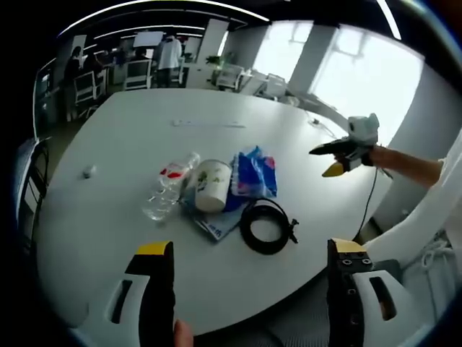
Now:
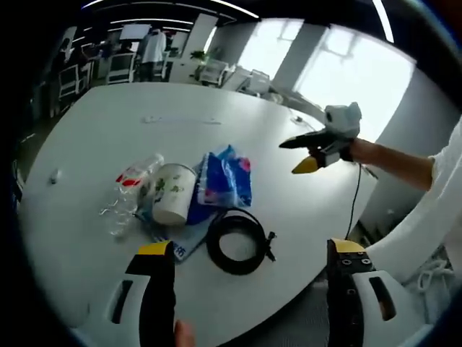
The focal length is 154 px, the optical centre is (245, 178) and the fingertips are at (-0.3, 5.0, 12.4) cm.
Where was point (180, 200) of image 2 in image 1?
[221, 189]
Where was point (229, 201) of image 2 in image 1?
[258, 192]
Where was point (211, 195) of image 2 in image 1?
[243, 187]
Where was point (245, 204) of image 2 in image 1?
[272, 195]
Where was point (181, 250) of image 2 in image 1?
[218, 232]
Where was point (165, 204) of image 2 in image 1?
[208, 192]
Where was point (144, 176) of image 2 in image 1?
[186, 170]
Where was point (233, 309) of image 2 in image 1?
[260, 284]
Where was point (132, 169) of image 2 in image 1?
[174, 164]
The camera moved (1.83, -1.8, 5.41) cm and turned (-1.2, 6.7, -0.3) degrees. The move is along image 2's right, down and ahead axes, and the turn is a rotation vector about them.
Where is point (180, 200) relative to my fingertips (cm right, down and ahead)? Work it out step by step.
Same point in image 1: (221, 189)
Lens distortion: too large to triangulate
Estimated depth ≈ 19.7 cm
Right of the camera ≈ -9.0 cm
Down from the camera ≈ 3.1 cm
From the fingertips = (right, down, depth) − fingertips = (-9.0, 3.1, 19.7) − (-0.3, 5.0, 12.4) = (-8.7, -1.9, 7.3) cm
Between the fingers? no
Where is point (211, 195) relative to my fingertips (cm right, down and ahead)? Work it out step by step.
Same point in image 1: (243, 187)
Lens distortion: small
With the camera's turn undone = (243, 187) rotated by (1.2, -6.7, 0.3) degrees = (225, 184)
Disparity in x = 225 − 211 = 14 px
Pixels from centre = 225 − 245 = -20 px
Depth = (focal length × move right − pixels from centre × move ahead) / disparity = (154 × 1.83 − (-20) × 5.41) / 14 = (281.82 − (-108.2)) / 14 = 390.02 / 14 = 27.9 cm
Right of the camera ≈ -6.3 cm
Down from the camera ≈ 3.2 cm
From the fingertips = (right, down, depth) − fingertips = (-6.3, 3.2, 27.9) − (-0.3, 5.0, 12.4) = (-6.0, -1.8, 15.5) cm
Between the fingers? no
